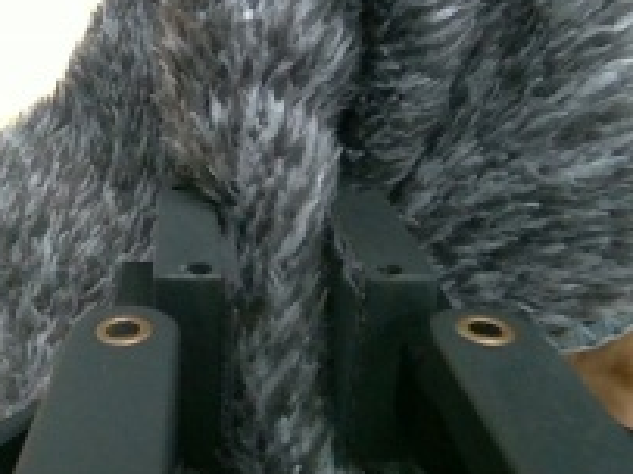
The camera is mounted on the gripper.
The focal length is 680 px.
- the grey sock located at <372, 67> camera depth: 9.8cm
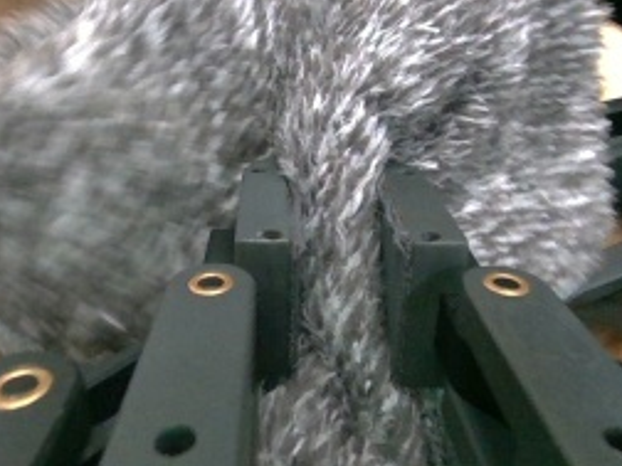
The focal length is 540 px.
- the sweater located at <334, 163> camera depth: 9.4cm
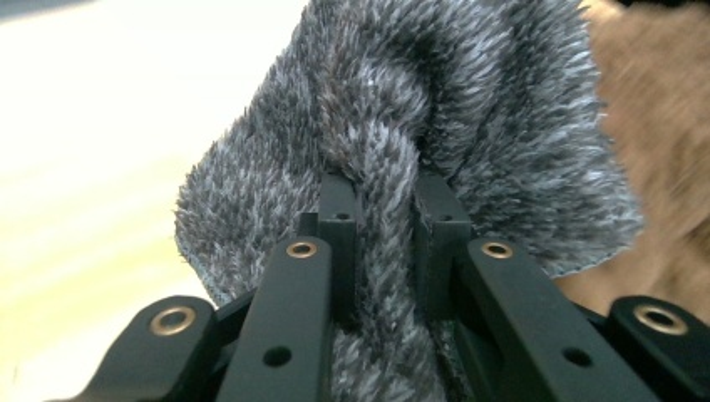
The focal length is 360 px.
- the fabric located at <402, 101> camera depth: 9.4cm
